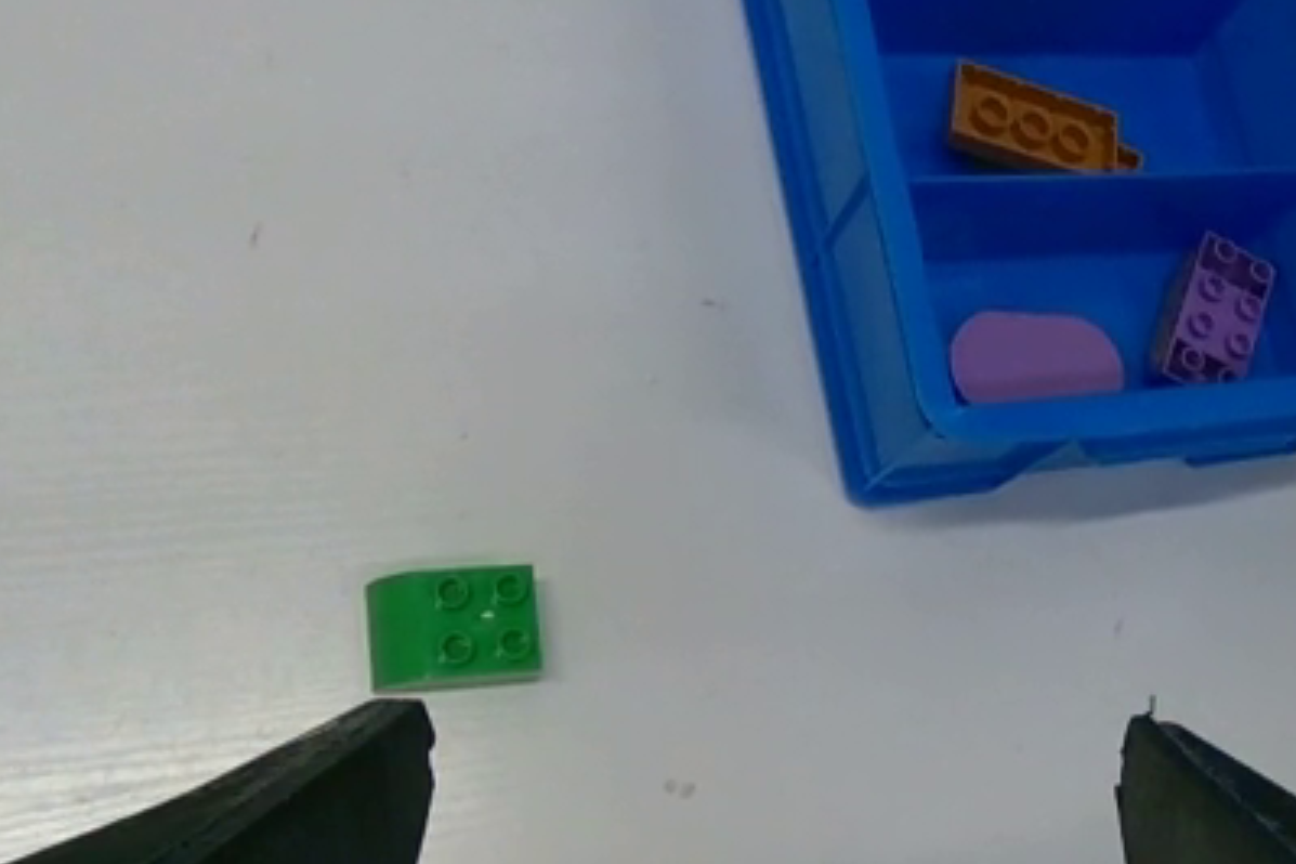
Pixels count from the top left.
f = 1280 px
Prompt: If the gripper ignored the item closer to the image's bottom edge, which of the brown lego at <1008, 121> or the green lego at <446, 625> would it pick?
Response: the brown lego

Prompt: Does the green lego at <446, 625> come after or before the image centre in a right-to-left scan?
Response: after

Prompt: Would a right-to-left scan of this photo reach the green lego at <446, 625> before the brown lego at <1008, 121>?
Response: no

